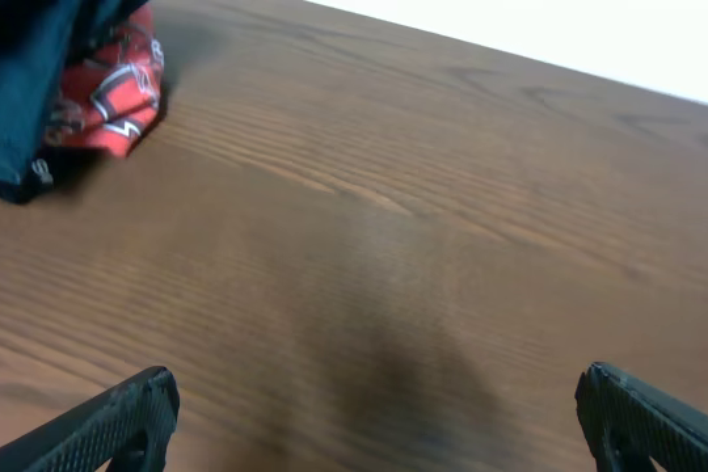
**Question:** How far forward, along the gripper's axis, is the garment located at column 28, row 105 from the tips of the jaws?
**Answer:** Approx. 17.3 cm

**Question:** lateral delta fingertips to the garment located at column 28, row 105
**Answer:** Left by 19.7 cm

